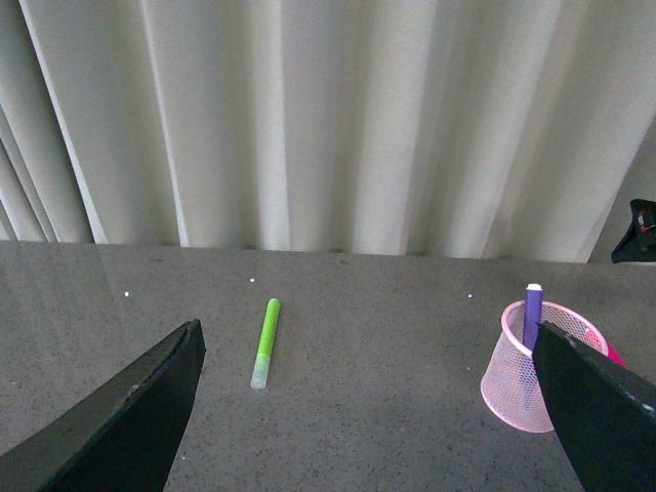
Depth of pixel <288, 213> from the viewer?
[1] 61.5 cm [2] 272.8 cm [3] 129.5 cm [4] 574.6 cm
[1]

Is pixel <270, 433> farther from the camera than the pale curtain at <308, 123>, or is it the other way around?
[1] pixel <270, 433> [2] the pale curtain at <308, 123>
[2]

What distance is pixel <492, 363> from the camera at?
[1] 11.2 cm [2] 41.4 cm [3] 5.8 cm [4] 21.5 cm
[2]

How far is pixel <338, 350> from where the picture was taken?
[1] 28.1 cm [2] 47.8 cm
[2]

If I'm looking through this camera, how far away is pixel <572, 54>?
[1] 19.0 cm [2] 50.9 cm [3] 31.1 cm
[2]

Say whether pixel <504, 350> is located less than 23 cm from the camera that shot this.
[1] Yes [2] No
[2]

